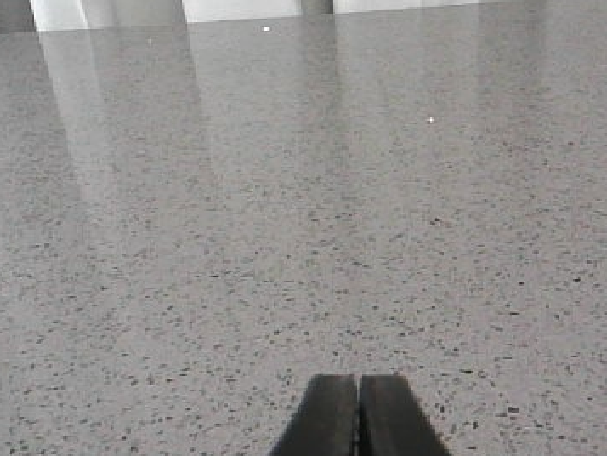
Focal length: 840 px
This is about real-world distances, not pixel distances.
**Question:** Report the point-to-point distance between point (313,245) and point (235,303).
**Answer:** approx. 5.2cm

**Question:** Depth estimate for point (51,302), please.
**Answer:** approx. 34.3cm

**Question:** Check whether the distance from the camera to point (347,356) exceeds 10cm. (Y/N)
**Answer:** Y

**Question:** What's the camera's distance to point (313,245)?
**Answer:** approx. 36.3cm

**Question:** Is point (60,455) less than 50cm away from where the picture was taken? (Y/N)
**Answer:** Y

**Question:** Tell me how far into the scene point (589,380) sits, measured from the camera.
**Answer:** approx. 26.5cm

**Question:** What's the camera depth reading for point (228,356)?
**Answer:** approx. 29.8cm

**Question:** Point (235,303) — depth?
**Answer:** approx. 32.8cm

